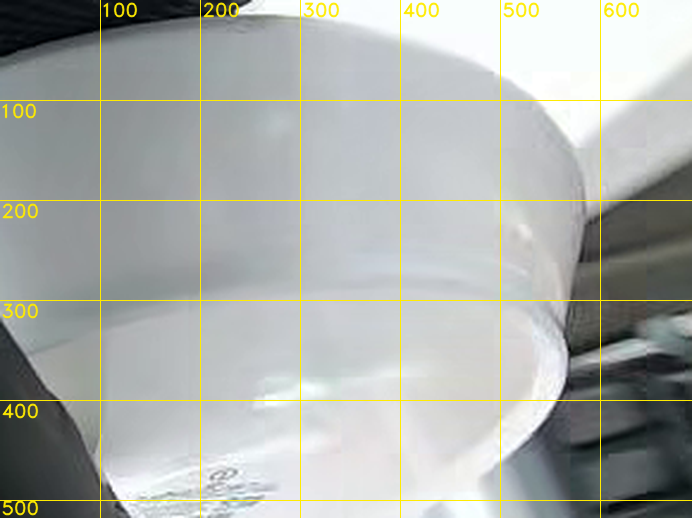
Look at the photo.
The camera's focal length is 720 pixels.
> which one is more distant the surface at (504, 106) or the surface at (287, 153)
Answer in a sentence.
Of the surface at (504, 106) and the surface at (287, 153), the camera is farther from the surface at (504, 106).
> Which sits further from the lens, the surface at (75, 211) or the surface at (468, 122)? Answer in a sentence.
In this photo, of the surface at (468, 122) and the surface at (75, 211), the more distant one is the surface at (468, 122).
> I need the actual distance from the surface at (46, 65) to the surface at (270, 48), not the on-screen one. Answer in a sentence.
The surface at (270, 48) lies at a distance from the surface at (46, 65) of about 2.7 cm.
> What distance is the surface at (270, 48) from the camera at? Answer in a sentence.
Measured from the camera, the surface at (270, 48) is 8.5 cm away.
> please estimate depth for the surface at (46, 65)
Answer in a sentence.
The range from the camera to the surface at (46, 65) is 7.7 cm.
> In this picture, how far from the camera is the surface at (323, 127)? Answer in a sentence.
The surface at (323, 127) appears at a camera distance of 9.0 cm.
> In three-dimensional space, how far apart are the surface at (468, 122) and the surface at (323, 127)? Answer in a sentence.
The surface at (468, 122) and the surface at (323, 127) sit about 2.5 cm from each other.
